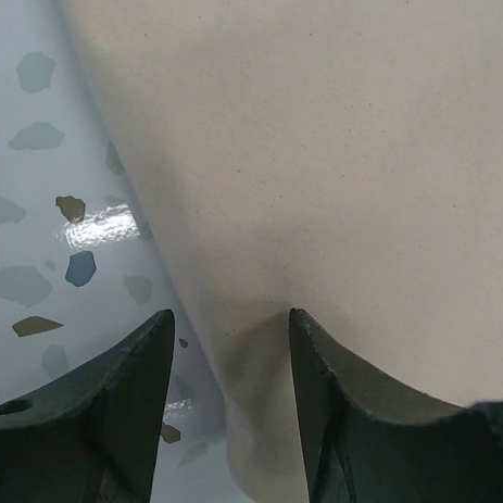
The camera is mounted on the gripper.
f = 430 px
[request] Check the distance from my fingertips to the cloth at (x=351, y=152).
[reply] 8.9 cm
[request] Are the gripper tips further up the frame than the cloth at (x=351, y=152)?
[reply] no
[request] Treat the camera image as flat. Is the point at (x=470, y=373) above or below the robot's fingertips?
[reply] below
